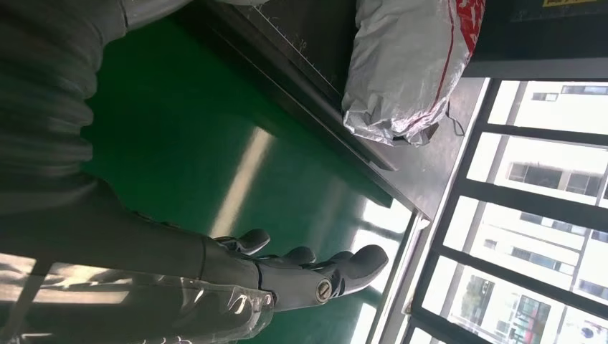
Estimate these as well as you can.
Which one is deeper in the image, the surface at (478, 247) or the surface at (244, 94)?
surface at (478, 247)
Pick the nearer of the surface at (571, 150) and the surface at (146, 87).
surface at (146, 87)
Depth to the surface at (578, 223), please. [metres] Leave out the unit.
1.55
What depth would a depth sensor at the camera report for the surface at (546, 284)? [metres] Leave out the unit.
1.54
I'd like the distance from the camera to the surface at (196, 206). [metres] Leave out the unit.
0.30
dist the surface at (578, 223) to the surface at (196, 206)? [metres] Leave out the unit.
1.97
